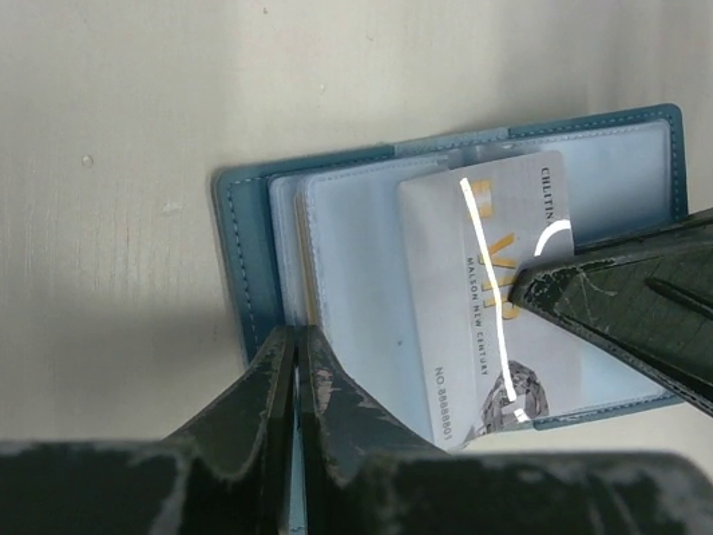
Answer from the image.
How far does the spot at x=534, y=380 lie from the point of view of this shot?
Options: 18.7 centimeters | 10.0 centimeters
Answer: 18.7 centimeters
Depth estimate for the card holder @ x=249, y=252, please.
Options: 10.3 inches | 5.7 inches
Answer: 5.7 inches
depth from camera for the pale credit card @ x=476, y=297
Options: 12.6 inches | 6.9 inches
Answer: 6.9 inches
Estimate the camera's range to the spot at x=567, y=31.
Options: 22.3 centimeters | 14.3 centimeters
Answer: 22.3 centimeters
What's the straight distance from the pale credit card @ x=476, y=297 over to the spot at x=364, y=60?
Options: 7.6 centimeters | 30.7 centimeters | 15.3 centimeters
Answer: 7.6 centimeters
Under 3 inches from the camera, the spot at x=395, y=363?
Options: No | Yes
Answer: No
